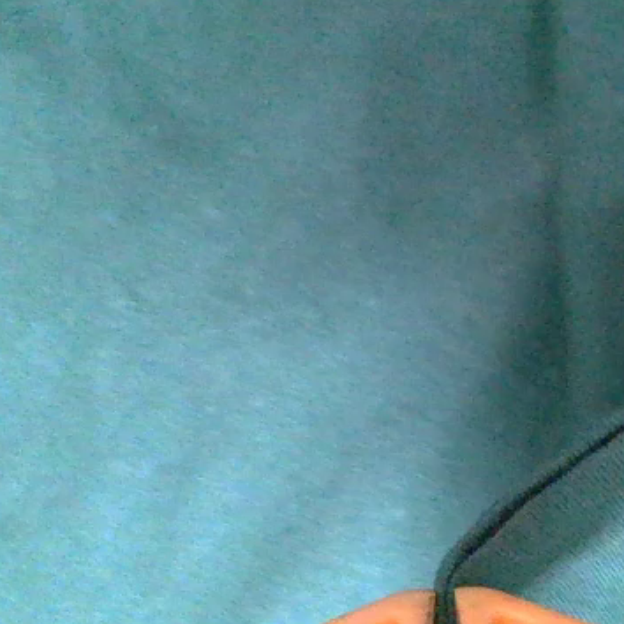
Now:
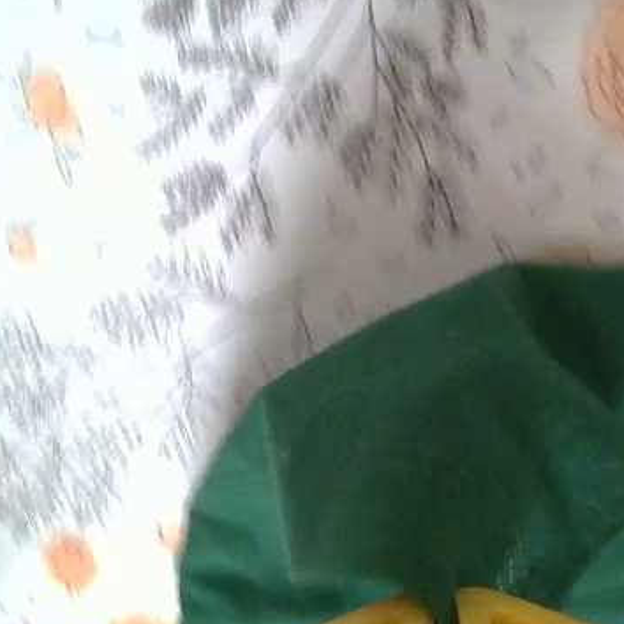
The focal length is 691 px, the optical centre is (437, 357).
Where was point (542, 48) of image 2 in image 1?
out of view
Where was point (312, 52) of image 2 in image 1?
out of view
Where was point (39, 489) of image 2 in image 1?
out of view
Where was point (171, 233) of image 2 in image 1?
out of view
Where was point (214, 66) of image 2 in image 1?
out of view
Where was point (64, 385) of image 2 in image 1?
out of view
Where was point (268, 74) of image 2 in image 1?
out of view
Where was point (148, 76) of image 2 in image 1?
out of view
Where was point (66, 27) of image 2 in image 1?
out of view
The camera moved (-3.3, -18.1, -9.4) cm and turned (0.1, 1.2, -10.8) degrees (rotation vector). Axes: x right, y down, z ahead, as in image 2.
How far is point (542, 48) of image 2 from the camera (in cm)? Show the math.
Same point in image 1: out of view, so can't triangulate
Depth: about 14.8 cm
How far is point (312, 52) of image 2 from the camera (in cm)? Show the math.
Same point in image 1: out of view, so can't triangulate
Depth: about 15.9 cm
